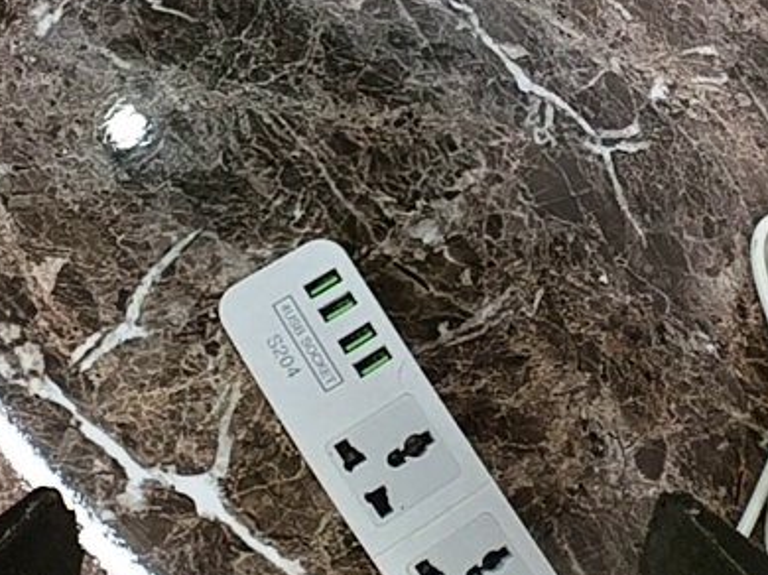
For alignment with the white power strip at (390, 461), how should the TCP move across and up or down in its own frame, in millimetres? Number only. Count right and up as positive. (9, -81)
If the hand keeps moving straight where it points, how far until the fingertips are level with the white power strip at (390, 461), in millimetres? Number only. 90
